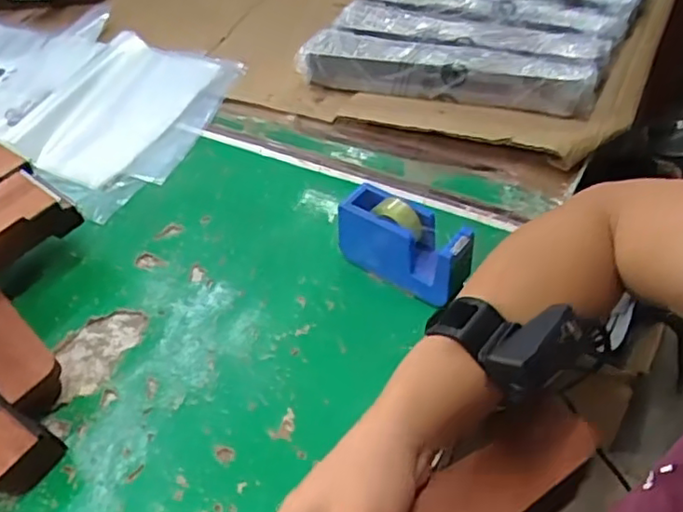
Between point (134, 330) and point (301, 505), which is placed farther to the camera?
point (134, 330)

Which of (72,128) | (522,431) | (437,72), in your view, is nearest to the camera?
(522,431)

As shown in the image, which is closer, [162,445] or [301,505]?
[301,505]

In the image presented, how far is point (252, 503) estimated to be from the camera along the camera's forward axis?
1.674 feet

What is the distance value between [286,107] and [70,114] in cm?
30.9

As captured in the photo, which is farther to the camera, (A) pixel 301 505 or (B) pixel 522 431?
(B) pixel 522 431

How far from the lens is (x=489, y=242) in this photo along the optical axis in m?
0.701

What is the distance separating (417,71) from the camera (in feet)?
2.649

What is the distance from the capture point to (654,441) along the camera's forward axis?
116.0cm

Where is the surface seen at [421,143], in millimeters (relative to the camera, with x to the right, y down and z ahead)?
(97, -136, 772)

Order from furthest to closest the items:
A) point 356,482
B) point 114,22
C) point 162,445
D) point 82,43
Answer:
point 114,22, point 82,43, point 162,445, point 356,482

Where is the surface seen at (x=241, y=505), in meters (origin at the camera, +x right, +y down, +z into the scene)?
(-0.080, 0.200, 0.507)

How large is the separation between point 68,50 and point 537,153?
0.755 m

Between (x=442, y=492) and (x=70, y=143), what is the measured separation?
28.32 inches

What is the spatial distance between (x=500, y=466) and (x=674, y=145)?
4.163 ft

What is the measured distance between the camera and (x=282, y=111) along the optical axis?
33.58 inches

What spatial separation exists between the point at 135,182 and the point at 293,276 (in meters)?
0.271

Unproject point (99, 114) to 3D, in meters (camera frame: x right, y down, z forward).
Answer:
(-0.339, -0.198, 0.890)

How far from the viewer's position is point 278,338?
61.5cm

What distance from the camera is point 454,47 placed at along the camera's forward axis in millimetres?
818

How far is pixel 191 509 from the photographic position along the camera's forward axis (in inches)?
20.01

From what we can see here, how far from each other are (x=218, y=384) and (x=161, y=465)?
87 millimetres

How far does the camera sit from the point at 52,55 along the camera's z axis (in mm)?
1015
